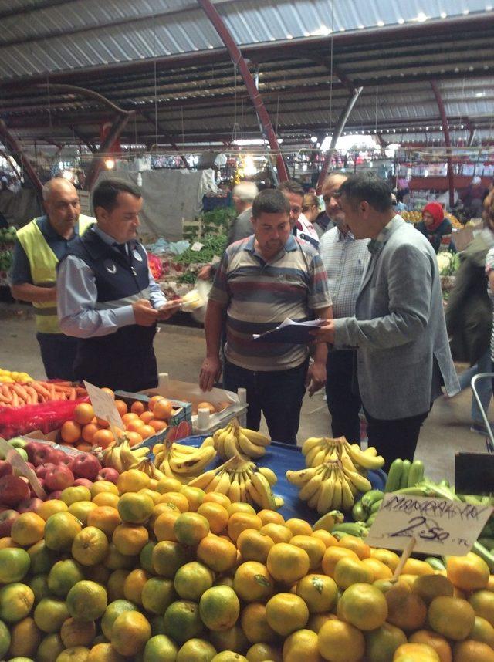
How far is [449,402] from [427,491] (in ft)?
12.2

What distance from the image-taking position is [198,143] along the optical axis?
56.1 ft

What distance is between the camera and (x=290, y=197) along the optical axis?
3791 mm

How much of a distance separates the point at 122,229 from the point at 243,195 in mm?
2293

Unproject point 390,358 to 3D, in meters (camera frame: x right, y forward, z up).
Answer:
(0.61, 2.36, -0.12)

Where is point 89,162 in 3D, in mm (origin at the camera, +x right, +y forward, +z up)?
(-3519, 12367, 3760)

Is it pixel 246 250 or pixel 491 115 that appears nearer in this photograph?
pixel 246 250

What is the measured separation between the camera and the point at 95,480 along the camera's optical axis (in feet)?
5.53

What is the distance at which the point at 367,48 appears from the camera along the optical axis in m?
7.96

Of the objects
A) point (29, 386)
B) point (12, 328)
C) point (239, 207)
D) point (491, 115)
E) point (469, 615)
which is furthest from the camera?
point (491, 115)

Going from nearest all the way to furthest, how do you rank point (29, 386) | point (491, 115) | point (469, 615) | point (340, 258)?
point (469, 615), point (29, 386), point (340, 258), point (491, 115)

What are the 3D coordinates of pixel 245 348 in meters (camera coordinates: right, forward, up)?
(-0.01, 2.82, -0.09)

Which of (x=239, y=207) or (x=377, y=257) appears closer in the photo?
(x=377, y=257)

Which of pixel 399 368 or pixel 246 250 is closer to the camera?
pixel 399 368

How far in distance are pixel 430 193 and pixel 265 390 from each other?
1282 cm

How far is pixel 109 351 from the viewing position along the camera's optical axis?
264 centimetres

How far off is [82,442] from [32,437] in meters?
0.20

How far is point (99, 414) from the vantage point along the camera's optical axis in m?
2.07

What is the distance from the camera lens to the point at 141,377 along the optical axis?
278 cm

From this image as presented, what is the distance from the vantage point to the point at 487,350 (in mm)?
3887

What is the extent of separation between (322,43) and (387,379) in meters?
6.79

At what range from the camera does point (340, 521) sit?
156 cm

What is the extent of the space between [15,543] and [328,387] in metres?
2.30
